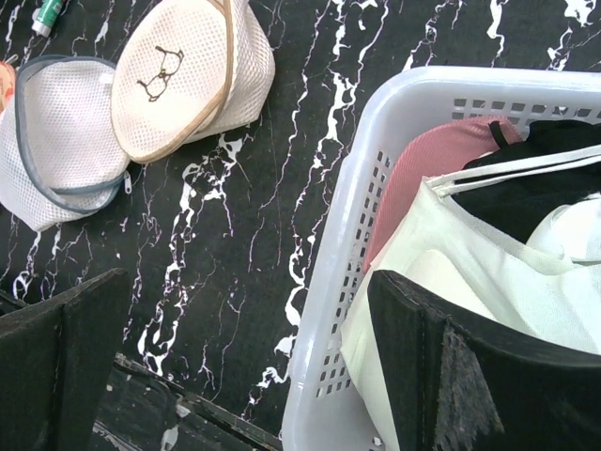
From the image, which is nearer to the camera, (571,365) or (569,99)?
(571,365)

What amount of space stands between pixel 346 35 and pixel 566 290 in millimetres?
293

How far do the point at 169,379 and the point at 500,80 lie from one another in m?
0.37

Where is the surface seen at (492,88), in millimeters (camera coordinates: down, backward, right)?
(-76, -235, 107)

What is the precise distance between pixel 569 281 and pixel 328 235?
123 mm

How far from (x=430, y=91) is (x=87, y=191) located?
0.34 meters

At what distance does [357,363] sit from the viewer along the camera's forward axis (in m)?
0.27

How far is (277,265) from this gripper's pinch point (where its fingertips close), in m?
0.23

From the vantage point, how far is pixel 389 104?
0.820 ft

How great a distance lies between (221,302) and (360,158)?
20.9 centimetres

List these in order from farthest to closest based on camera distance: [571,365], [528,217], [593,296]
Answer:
[528,217] > [593,296] > [571,365]

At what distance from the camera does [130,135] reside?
1.252ft

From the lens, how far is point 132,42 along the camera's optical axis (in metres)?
0.40

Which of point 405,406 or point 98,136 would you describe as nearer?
point 405,406

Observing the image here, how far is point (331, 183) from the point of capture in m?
0.36

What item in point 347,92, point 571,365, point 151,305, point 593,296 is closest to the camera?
point 571,365

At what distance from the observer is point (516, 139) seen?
25.3 cm

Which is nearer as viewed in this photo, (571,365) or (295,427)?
(571,365)

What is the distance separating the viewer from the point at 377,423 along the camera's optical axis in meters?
0.27

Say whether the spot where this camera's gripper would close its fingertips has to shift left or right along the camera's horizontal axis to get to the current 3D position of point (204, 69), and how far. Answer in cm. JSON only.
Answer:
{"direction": "left", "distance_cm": 6.6}

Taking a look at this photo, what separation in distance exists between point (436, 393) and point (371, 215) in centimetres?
17.9

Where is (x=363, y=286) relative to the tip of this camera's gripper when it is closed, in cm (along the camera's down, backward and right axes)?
(1.9, -10.9, 5.8)

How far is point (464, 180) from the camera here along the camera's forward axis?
24.3 cm

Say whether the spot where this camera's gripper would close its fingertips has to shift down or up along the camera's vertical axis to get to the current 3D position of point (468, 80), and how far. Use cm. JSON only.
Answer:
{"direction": "up", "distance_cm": 10.1}

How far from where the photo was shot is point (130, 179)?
0.44 metres

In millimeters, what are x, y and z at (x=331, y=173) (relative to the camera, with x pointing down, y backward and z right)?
(-46, -367, 26)

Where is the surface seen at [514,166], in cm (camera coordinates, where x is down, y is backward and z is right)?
(-3.2, -23.2, 11.7)
